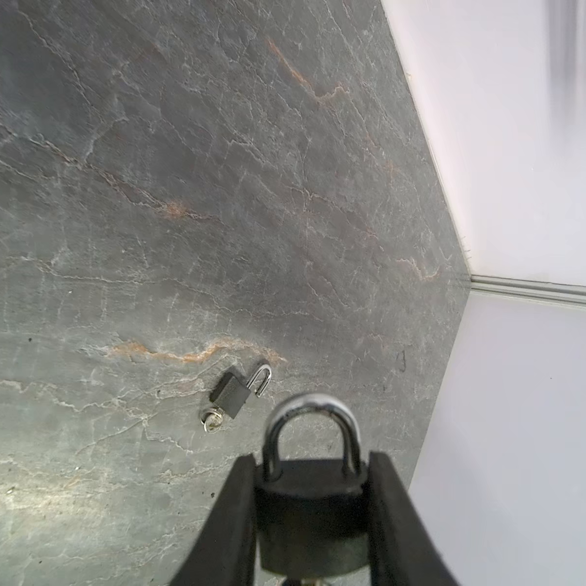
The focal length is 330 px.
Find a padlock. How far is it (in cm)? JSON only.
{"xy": [307, 493], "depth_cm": 7.9}
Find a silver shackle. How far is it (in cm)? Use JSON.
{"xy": [323, 404], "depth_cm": 8.6}
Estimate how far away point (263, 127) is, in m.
0.30
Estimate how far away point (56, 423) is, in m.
0.21
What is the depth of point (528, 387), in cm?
69.9
